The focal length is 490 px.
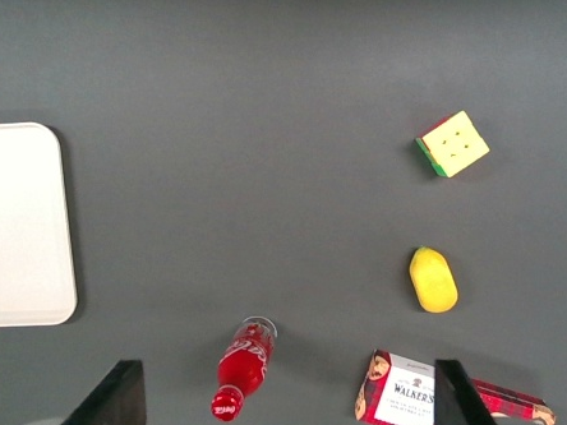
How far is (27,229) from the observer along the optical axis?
666 mm

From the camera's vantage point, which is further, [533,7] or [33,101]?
[33,101]

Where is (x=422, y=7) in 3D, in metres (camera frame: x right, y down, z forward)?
(0.169, -0.252, 0.583)

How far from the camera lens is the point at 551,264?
2.004 ft

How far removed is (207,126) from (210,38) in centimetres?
10.9

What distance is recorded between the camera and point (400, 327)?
640mm

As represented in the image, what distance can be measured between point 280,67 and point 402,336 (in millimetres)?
381

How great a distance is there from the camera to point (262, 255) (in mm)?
644

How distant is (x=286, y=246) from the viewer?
63.9cm

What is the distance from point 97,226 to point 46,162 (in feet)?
0.34

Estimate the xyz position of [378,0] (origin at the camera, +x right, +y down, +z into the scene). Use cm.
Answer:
(11.7, -26.0, 58.7)

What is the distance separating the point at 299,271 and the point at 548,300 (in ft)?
1.07

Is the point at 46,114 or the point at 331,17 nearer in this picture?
the point at 331,17

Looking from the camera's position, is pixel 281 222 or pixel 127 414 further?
pixel 281 222

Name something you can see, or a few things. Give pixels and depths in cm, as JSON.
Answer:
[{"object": "coke bottle", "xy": [241, 368], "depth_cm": 52.7}]

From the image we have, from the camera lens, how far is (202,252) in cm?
65.1

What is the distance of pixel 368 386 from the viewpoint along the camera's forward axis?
0.62 meters

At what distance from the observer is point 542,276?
0.61m
